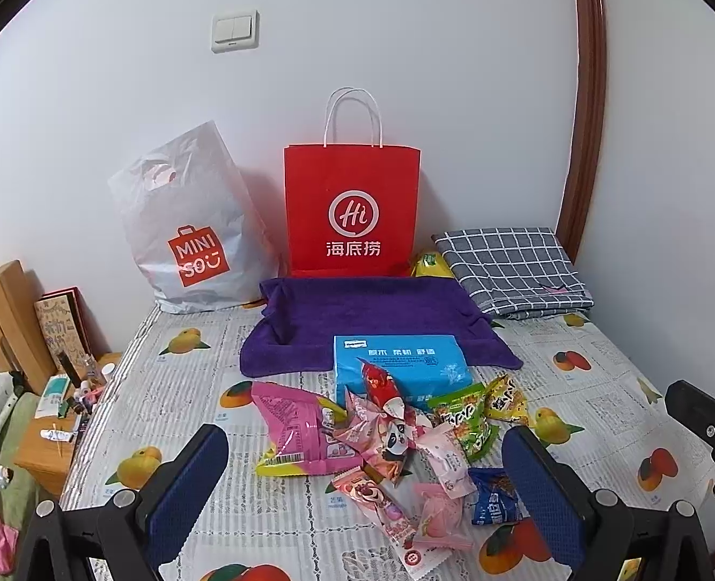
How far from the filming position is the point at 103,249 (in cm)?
58.8

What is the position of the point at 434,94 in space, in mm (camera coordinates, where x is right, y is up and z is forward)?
(150, 403, 573)

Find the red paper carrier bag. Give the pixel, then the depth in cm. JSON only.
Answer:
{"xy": [353, 213], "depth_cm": 55.5}

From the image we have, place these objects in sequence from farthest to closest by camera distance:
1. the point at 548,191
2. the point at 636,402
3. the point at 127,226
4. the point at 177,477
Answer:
1. the point at 548,191
2. the point at 127,226
3. the point at 636,402
4. the point at 177,477

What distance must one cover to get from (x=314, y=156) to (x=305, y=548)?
1.707 feet

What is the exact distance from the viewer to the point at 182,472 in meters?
0.069

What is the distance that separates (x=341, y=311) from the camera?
0.560 meters

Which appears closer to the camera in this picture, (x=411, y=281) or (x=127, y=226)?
(x=127, y=226)

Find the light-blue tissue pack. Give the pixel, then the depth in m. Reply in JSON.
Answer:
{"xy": [398, 363], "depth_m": 0.356}

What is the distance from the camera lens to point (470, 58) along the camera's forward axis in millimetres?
538

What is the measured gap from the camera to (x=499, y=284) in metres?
0.606

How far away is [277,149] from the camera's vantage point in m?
0.582

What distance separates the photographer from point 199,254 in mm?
509

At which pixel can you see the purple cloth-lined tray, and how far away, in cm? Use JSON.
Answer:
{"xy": [366, 304], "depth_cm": 57.8}

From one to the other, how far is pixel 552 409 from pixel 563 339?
200 millimetres

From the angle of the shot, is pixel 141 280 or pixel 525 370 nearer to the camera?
pixel 525 370

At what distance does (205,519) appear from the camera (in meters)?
0.226

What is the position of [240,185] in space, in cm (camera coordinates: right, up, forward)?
(-19.3, 17.8, 50.7)

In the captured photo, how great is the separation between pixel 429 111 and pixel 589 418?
2.005 feet

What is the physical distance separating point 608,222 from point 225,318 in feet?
2.846

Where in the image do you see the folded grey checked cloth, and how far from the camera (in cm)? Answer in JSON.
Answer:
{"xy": [511, 267], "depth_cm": 65.4}
